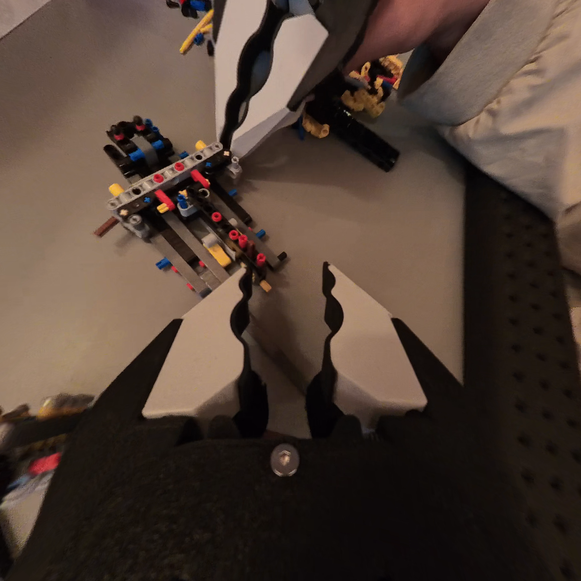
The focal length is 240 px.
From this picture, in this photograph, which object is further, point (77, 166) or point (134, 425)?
point (77, 166)

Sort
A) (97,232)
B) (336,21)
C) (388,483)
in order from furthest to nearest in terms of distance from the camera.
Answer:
(97,232), (336,21), (388,483)

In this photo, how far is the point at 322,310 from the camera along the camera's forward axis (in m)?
0.186

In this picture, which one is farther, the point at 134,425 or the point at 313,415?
the point at 313,415

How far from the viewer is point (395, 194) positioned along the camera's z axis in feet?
0.799

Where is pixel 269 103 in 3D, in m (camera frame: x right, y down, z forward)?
(-0.014, -0.120, 0.157)

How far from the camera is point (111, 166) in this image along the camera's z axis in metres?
0.184

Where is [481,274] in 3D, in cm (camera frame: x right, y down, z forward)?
(17.0, -1.4, 21.6)

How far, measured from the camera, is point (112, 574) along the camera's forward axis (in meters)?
0.037

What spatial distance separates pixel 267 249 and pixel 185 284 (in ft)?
0.208

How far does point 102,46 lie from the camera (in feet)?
0.719

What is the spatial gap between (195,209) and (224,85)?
0.083 m

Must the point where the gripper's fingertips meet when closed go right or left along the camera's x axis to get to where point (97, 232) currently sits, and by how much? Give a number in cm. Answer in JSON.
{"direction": "left", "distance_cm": 12.6}

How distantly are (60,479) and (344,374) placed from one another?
0.068m

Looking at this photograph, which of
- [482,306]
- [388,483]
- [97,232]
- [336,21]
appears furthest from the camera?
[482,306]

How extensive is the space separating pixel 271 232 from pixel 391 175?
14.9cm

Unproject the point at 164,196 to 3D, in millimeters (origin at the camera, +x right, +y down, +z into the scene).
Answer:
(-81, -60, 156)

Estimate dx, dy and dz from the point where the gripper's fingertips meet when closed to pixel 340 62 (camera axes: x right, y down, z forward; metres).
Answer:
(0.028, -0.115, -0.014)

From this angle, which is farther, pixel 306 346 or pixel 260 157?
pixel 260 157

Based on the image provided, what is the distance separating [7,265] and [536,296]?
0.392 m

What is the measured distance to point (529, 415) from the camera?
6.81 inches

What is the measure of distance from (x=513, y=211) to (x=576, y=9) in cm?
14.2

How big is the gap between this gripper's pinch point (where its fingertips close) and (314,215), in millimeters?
82

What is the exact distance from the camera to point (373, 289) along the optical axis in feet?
0.663

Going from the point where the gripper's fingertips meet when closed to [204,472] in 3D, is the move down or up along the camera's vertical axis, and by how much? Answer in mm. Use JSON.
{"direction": "down", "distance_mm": 50}

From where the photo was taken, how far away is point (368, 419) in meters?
0.065

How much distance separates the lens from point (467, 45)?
0.189 metres
